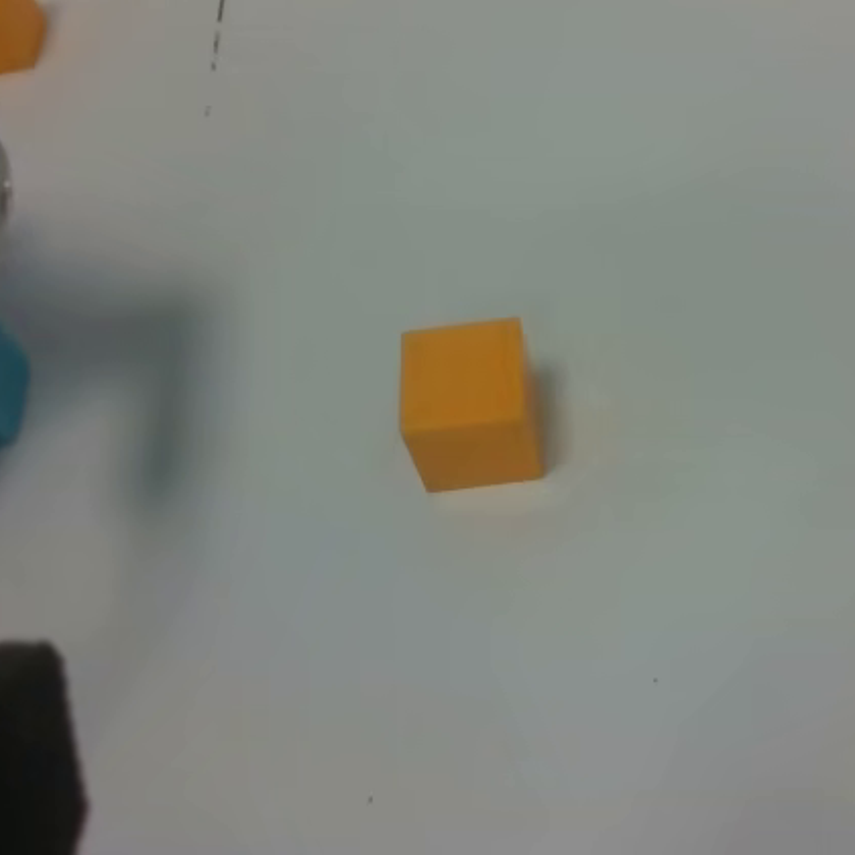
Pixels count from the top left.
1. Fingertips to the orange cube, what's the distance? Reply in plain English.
It measures 213 mm.
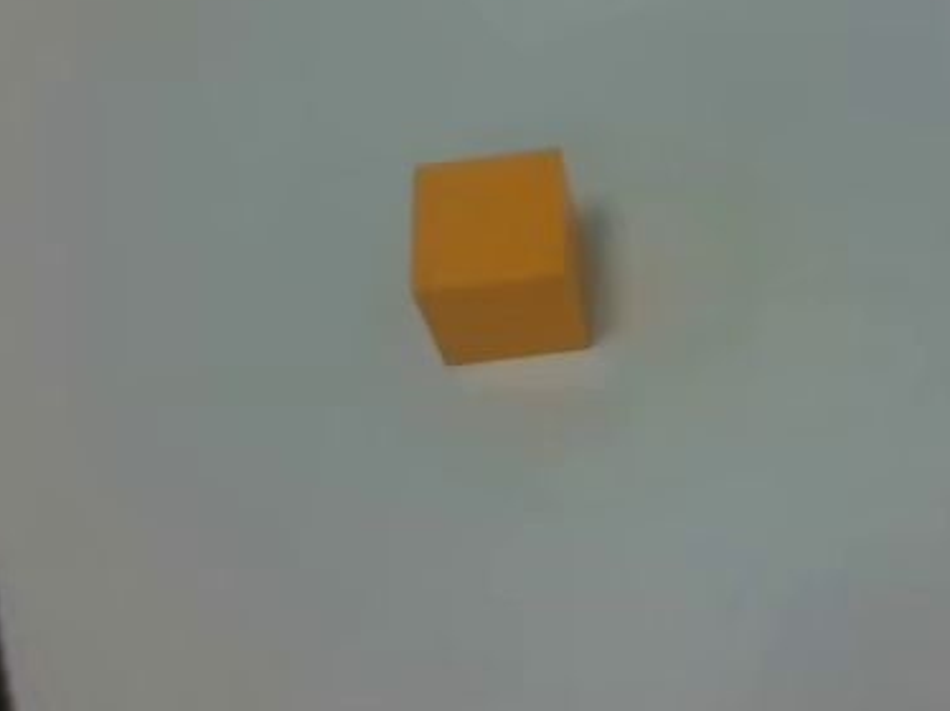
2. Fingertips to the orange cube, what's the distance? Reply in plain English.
It measures 212 mm.
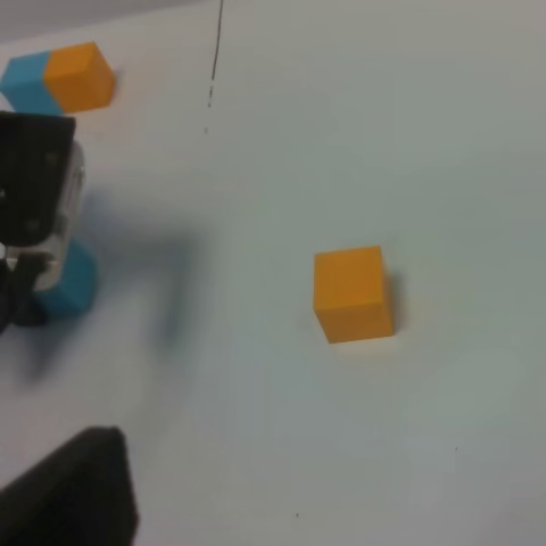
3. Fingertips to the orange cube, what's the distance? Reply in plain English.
It measures 213 mm.
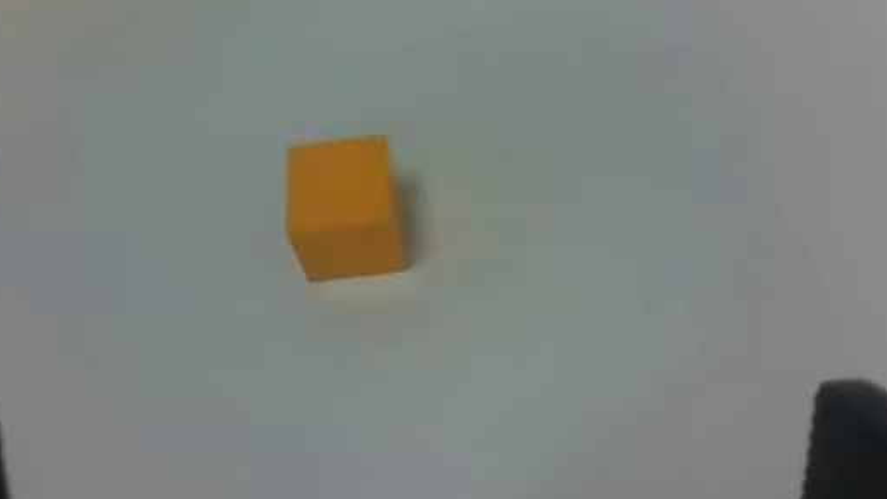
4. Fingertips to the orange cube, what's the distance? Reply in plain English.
It measures 213 mm.
